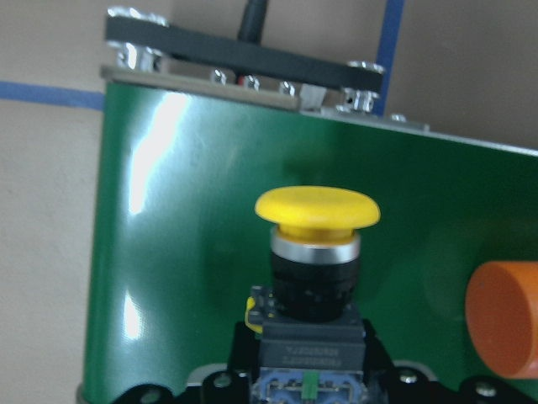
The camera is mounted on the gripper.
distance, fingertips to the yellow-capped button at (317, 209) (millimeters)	66
